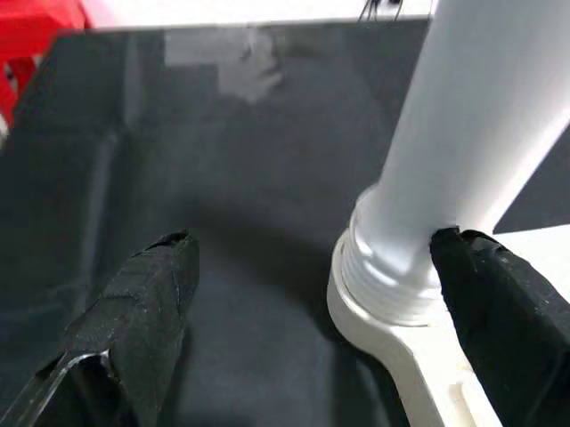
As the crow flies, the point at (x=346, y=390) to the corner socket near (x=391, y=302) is 55 millimetres.
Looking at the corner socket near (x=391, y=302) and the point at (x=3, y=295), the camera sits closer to the corner socket near (x=391, y=302).
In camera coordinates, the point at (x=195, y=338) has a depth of 170 millimetres.
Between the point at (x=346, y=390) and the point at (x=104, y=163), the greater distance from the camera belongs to the point at (x=104, y=163).
